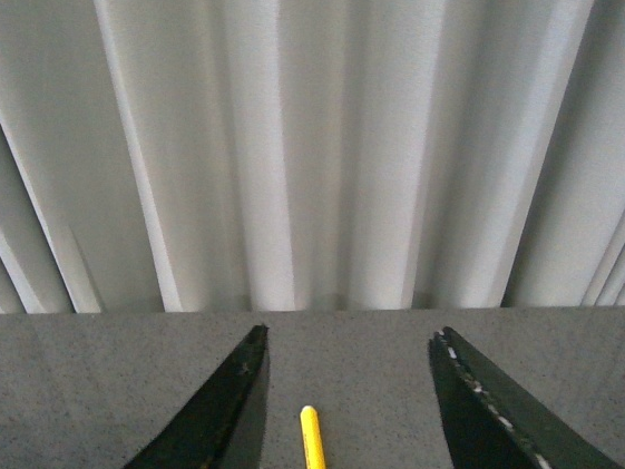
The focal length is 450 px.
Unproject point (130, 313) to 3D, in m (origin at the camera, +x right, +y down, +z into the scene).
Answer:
(-0.235, 0.102, 0.568)

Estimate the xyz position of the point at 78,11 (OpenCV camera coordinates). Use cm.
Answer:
(-22.0, -21.0, 41.2)

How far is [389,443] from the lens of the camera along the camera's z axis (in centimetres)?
40.6

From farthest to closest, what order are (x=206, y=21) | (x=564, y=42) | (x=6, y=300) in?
(x=6, y=300) > (x=206, y=21) > (x=564, y=42)

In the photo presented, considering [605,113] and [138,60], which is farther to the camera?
[605,113]

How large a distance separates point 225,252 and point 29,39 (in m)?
0.31

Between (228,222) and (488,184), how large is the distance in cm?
31.3

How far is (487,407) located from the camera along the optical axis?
73mm

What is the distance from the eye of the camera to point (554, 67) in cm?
40.2

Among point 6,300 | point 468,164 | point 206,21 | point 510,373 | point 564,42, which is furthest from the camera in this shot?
point 6,300

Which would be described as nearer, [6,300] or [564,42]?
[564,42]

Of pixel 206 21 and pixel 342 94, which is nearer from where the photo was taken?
pixel 206 21

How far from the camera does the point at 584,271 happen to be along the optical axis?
1.773ft

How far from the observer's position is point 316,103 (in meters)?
0.47

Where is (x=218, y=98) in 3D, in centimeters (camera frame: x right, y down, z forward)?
(-10.0, -14.5, 47.3)

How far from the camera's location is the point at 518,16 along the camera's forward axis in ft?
1.35

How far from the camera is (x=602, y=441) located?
410 millimetres

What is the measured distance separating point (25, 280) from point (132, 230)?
0.14 meters

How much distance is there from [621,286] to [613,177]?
0.18 metres

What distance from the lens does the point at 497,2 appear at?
0.43 metres

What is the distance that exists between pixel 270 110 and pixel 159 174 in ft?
0.45

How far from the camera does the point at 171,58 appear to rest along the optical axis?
0.43 meters

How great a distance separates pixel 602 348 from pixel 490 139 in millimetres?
276
